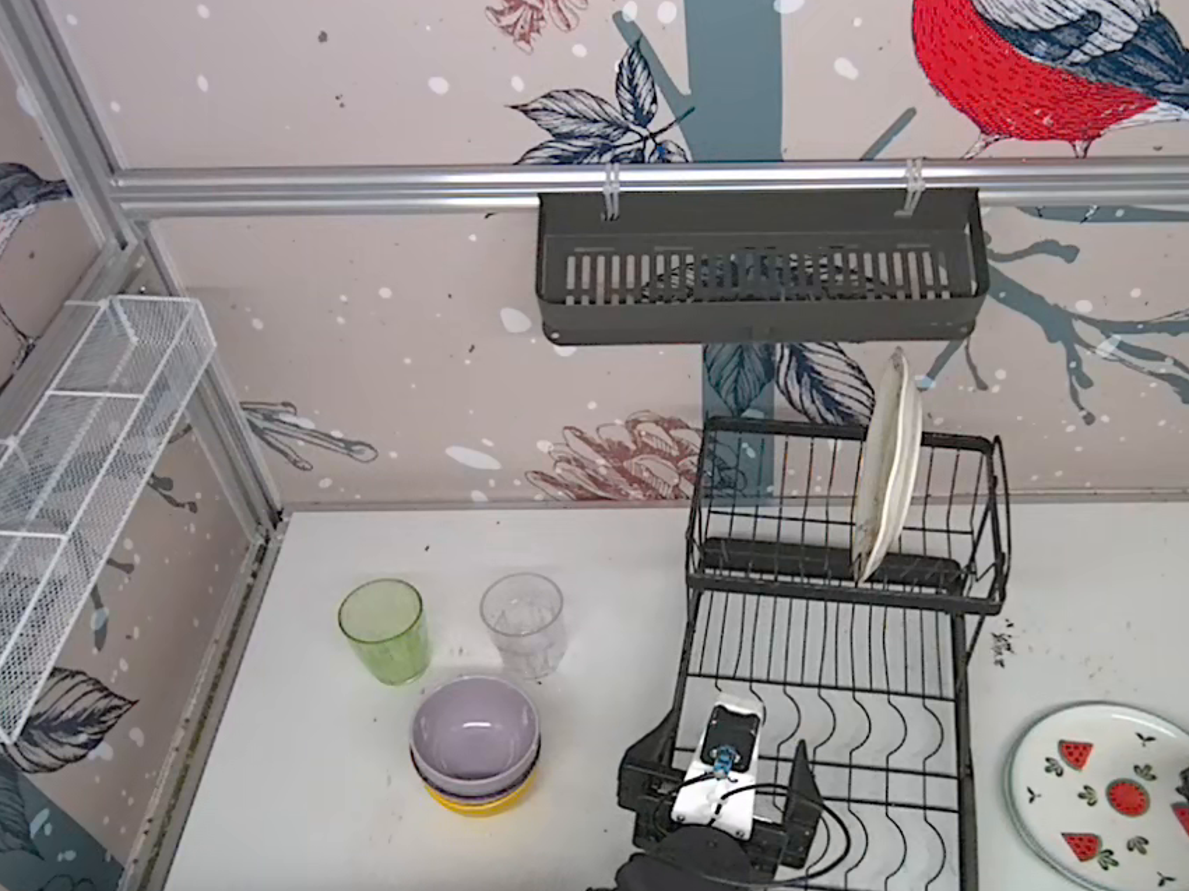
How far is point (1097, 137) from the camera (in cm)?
94.7
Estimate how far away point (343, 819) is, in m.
0.97
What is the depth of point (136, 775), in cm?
102.0
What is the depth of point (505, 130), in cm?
93.2
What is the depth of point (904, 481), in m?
0.78
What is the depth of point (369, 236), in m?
1.02
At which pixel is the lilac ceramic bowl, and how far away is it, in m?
(478, 738), 0.952 m
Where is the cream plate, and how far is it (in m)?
(889, 482), 0.766 m
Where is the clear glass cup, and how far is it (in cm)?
(523, 610), 108.5 cm
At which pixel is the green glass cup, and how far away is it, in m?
(383, 619), 1.027 m
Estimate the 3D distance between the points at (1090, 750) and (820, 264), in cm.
57.1
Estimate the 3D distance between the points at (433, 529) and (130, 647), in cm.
35.2
